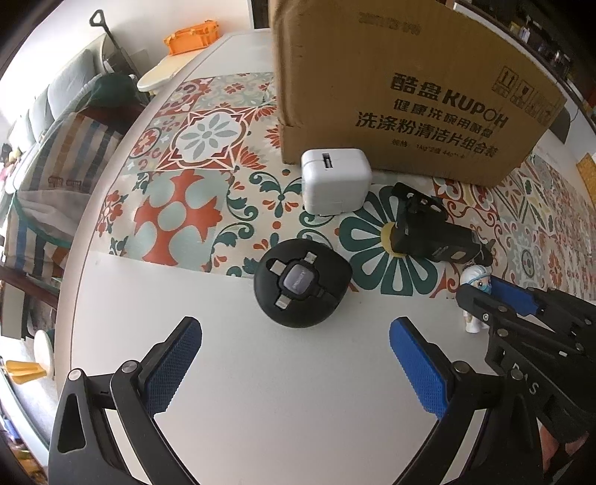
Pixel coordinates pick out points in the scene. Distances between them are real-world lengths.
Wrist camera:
Prompt: how far point (278, 281) from point (474, 260)
Response: About 0.171 m.

Prompt: what is distance between point (287, 371) and point (448, 190)
Response: About 0.212 m.

Prompt: what depth is point (278, 281) at
Response: About 0.130 m.

Prompt: How distant is point (204, 369) from point (154, 302)?
Response: About 0.065 m.

